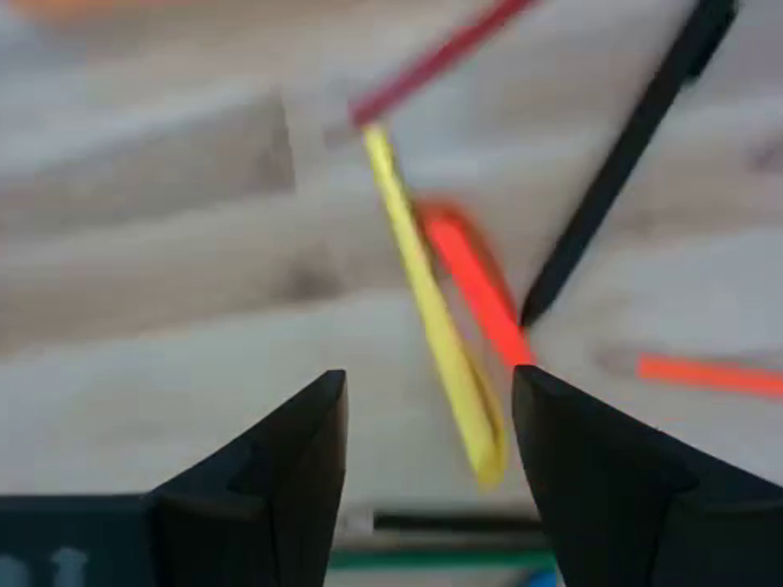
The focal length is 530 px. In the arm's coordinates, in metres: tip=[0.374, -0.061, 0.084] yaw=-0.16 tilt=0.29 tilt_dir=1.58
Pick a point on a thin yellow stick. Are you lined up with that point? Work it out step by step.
Thin yellow stick: pixel (431, 318)
Where the gripper would land: (419, 335)
Gap right in the image ~ 0.005 m
Gap up in the image ~ 0.006 m
Image right, in the arm's axes = (cos(yaw), sin(yaw)) = (cos(-0.16), sin(-0.16)) = (0.987, -0.159)
Image up, in the arm's axes = (-sin(yaw), cos(yaw)) = (0.159, 0.987)
Move = gap right * image right + gap up * image up = 0.005 * (0.987, -0.159) + 0.006 * (0.159, 0.987) = (0.006, 0.005) m
New position = tip + move = (0.374, -0.061) + (0.006, 0.005) = (0.380, -0.056) m
Distance to move = sqrt(0.006**2 + 0.005**2) = 0.008 m
Lined up (within 0.02 m)? 0.008 < 0.02, so yes
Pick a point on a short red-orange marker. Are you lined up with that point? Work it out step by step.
Short red-orange marker: pixel (475, 289)
Where the gripper would land: (419, 335)
Gap right in the image ~ 0.022 m
Gap up in the image ~ 0.017 m
Image right, in the arm's axes = (cos(yaw), sin(yaw)) = (cos(-0.16), sin(-0.16)) = (0.987, -0.159)
Image up, in the arm's axes = (-sin(yaw), cos(yaw)) = (0.159, 0.987)
Move = gap right * image right + gap up * image up = 0.022 * (0.987, -0.159) + 0.017 * (0.159, 0.987) = (0.024, 0.013) m
New position = tip + move = (0.374, -0.061) + (0.024, 0.013) = (0.398, -0.048) m
Distance to move = sqrt(0.024**2 + 0.013**2) = 0.027 m
Lined up (within 0.02 m)? 0.027 >= 0.02, so no
